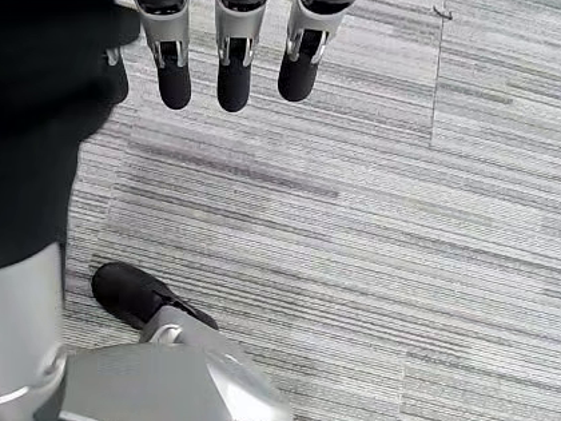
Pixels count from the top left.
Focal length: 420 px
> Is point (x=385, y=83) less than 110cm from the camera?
Yes.
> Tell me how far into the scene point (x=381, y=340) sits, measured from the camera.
Approx. 60.1cm.
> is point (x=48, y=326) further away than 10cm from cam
No.
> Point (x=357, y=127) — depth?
Approx. 66.9cm.
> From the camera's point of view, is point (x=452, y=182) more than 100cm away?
No.
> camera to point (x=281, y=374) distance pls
Approx. 56.0cm.
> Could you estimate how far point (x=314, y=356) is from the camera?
Approx. 57.5cm.
